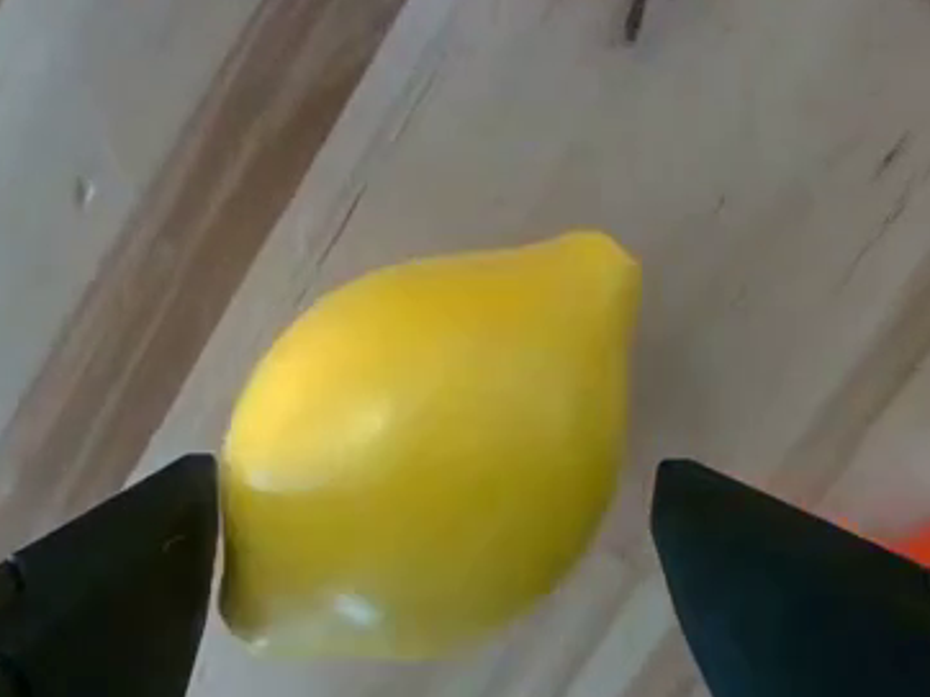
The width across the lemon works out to 4.4 cm.
